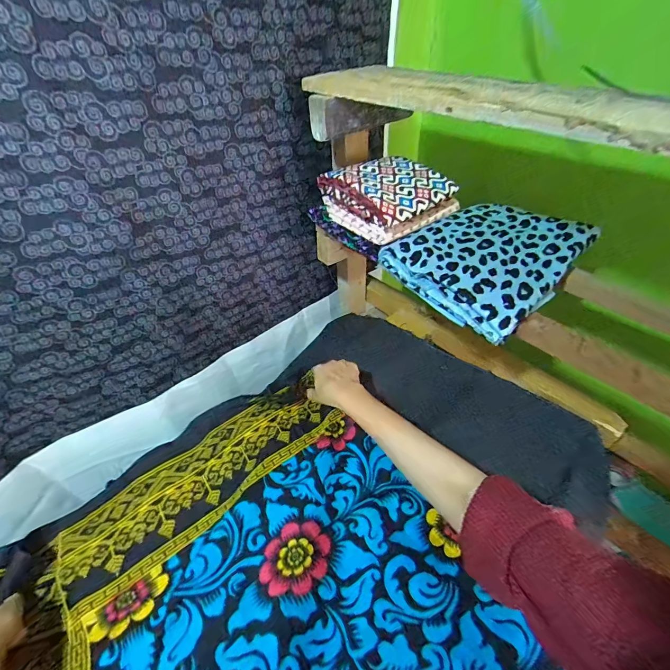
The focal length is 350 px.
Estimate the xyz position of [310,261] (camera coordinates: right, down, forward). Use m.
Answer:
(-0.055, -0.163, 0.772)

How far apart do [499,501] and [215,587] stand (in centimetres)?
32.7

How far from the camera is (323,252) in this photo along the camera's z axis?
2.112 feet

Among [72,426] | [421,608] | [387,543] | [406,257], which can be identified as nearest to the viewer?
[421,608]

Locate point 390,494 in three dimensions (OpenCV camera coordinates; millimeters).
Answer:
(75, 213, 466)

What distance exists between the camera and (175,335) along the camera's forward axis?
633 mm

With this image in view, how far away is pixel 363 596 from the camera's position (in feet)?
1.247

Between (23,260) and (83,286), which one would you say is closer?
(23,260)

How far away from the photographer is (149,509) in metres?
0.470

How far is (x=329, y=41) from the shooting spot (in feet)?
1.831

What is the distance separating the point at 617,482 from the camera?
0.667m

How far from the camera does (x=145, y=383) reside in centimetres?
63.8

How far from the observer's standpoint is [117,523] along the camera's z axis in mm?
461

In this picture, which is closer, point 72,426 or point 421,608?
point 421,608

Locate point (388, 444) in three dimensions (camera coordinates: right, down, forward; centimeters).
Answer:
(6.9, 14.3, 45.2)

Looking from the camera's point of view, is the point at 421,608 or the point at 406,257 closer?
the point at 421,608

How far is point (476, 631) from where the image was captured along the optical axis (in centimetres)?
34.5

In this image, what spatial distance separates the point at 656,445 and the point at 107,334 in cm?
87.9

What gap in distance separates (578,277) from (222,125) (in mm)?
575

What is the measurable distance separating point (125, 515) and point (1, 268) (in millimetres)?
352

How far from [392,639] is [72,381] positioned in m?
0.574

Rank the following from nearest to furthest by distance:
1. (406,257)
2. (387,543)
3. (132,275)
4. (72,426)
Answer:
(387,543)
(406,257)
(132,275)
(72,426)

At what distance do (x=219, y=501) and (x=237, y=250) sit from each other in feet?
1.371
